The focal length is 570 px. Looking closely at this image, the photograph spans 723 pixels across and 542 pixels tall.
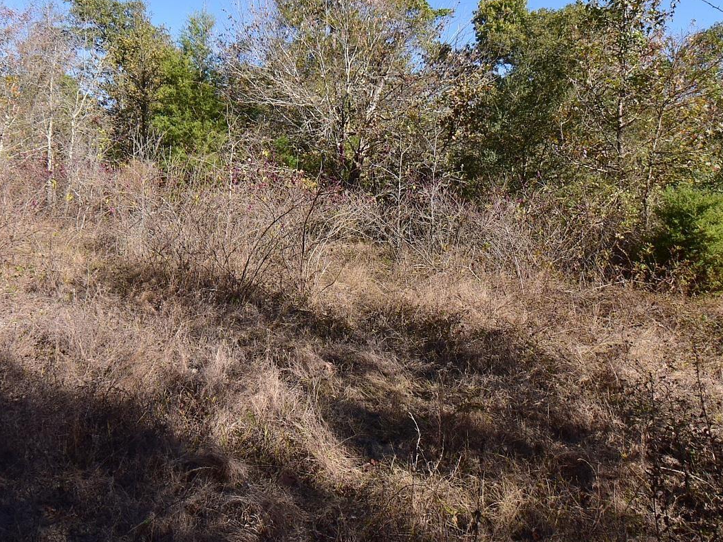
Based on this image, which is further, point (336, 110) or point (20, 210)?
point (336, 110)

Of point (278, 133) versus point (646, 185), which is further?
point (278, 133)

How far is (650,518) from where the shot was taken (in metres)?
3.33

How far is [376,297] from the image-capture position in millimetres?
6306

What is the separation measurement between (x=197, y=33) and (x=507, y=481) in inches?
649

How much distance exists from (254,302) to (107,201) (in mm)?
3263

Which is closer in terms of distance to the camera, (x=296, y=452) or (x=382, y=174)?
(x=296, y=452)

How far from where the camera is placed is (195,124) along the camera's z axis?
12.9 meters

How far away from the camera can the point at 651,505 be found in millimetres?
3315

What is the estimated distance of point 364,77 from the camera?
10.9m

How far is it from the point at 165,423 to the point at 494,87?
928 centimetres

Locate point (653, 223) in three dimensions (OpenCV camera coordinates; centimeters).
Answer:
(343, -61, 750)

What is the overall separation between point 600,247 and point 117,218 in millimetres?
6083

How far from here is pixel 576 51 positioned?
29.8 ft

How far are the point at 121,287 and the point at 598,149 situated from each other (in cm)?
714

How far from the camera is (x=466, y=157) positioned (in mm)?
10904

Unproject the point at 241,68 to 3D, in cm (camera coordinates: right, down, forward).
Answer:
(-251, -422, 1133)

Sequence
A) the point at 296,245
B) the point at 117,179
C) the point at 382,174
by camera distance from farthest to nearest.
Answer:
the point at 382,174
the point at 117,179
the point at 296,245

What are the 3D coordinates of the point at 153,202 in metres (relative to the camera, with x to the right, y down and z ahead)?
(-2.59, -0.85, 6.74)

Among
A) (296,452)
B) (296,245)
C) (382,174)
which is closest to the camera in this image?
(296,452)

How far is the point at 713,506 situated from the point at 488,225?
423 cm

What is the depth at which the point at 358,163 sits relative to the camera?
36.2 ft

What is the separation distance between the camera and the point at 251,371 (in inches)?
177
